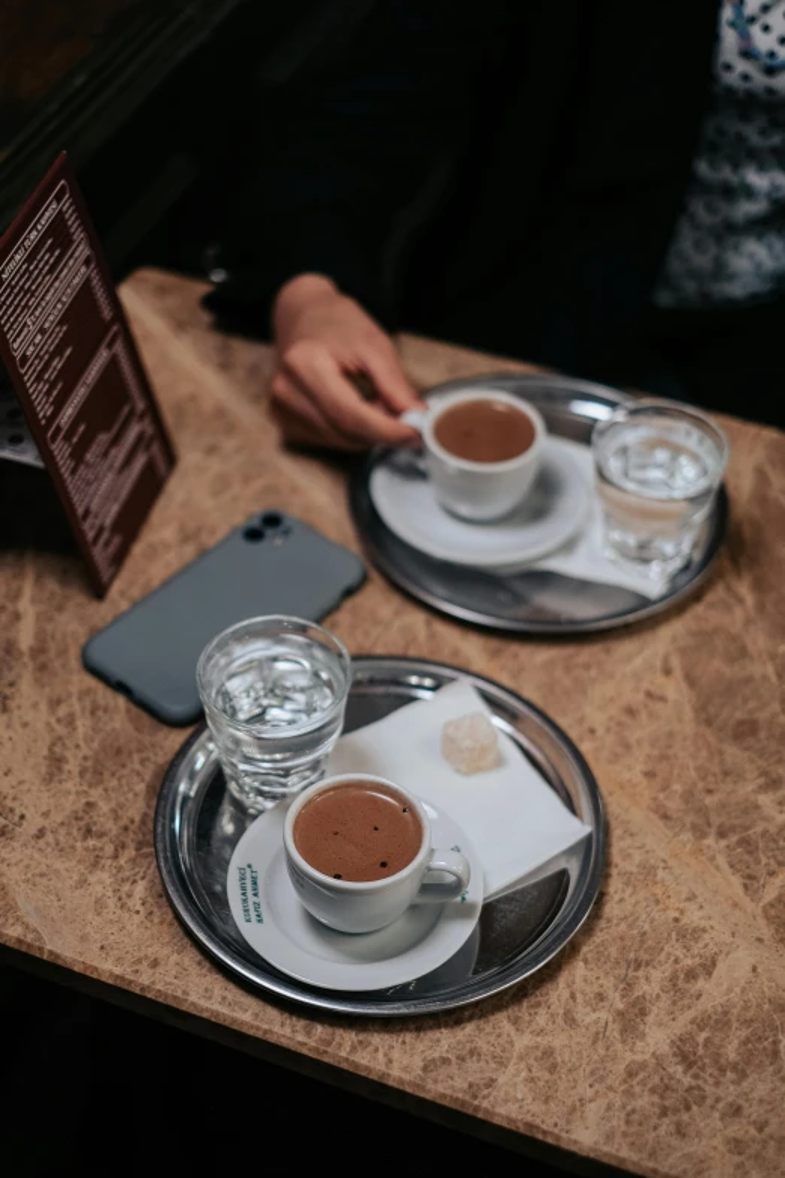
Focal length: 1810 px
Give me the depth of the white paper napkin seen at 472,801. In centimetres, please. Around 87 cm.
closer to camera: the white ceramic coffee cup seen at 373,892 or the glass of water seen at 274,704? The white ceramic coffee cup.
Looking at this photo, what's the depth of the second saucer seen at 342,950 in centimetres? Around 80 cm.
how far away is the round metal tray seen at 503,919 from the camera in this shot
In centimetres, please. Around 83 cm.
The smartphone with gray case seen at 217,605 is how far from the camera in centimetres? Around 97 cm.
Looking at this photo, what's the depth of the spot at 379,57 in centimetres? Around 126 cm.
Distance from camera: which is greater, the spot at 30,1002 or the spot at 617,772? The spot at 30,1002.
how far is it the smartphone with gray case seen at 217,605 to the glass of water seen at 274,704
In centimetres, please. Around 9 cm.
